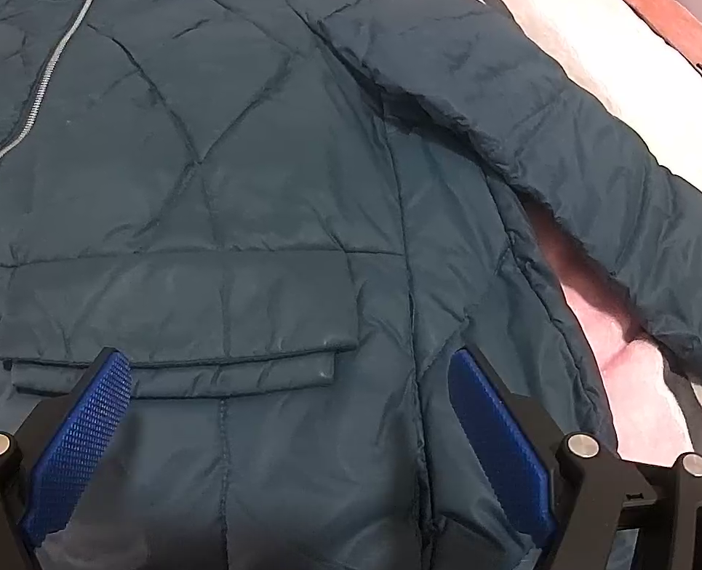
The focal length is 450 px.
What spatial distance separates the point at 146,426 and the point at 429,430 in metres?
0.10

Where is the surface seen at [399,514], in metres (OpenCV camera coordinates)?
(0.018, 0.075, 0.135)

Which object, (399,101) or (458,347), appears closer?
(458,347)

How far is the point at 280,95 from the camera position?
0.23 metres

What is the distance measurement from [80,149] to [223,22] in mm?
145

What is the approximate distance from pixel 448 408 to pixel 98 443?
0.11 meters

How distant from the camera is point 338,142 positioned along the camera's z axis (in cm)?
21.3

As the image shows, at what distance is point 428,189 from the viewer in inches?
8.23

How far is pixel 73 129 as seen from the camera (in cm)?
19.6

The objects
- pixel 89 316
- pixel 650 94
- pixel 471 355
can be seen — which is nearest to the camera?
pixel 471 355

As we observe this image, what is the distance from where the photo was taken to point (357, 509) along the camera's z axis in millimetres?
134

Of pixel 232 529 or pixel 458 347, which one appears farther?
pixel 458 347

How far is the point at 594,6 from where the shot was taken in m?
0.47

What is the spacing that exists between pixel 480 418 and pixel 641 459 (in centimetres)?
15.3

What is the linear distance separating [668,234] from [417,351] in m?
0.20

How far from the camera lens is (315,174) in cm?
19.9

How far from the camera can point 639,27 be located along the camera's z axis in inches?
18.73

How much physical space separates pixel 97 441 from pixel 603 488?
0.10 m

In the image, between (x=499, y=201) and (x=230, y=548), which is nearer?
(x=230, y=548)

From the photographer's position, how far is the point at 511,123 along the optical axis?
225mm

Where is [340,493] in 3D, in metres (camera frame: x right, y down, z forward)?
(-0.002, 0.068, 0.137)

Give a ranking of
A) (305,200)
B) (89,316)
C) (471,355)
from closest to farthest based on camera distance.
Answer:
(471,355)
(89,316)
(305,200)

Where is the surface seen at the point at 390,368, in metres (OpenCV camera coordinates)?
(0.014, 0.030, 0.161)
